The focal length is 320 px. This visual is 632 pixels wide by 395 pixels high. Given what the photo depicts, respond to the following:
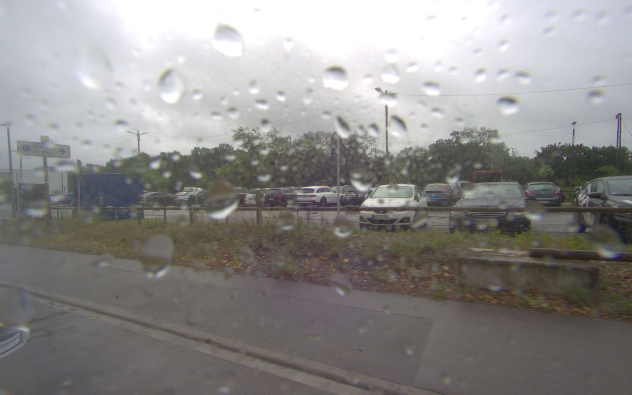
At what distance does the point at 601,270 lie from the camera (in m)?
3.86

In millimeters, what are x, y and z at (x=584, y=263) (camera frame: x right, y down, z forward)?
(3371, 722, 4059)

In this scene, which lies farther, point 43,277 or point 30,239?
point 30,239

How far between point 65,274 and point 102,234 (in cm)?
408

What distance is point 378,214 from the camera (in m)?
8.99

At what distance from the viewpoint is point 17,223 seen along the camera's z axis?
12882 mm

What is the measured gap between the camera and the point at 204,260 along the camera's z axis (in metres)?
6.56

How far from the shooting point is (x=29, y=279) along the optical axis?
19.3ft

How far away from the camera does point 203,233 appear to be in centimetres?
840

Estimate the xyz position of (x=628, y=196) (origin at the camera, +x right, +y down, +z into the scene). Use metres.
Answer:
(6.70, -0.15, 6.92)

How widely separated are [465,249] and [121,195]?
651 inches

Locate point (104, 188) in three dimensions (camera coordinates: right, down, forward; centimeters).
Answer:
(-1016, -69, 1552)

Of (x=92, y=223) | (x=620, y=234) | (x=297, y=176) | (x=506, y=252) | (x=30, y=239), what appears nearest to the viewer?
(x=506, y=252)

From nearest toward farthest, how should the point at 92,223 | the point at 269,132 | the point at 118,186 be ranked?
the point at 269,132 < the point at 92,223 < the point at 118,186

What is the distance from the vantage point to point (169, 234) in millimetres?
8300

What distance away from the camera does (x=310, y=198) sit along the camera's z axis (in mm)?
22163

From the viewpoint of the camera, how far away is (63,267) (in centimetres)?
670

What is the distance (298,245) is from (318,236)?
19.7 inches

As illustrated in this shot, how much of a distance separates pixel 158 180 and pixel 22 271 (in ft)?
15.4

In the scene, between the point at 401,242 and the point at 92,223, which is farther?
the point at 92,223

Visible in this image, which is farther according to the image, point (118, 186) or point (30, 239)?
point (118, 186)

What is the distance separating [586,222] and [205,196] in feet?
82.8

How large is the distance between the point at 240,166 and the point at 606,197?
8785mm
